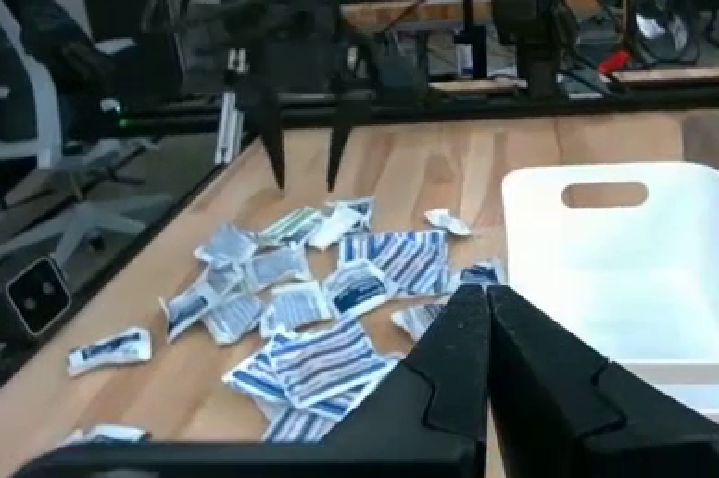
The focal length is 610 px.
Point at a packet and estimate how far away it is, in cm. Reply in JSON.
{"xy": [123, 349], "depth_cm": 39.2}
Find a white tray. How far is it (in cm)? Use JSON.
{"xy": [658, 275], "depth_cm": 42.0}
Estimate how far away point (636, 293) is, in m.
0.406
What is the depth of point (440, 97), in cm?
77.9
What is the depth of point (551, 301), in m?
0.408
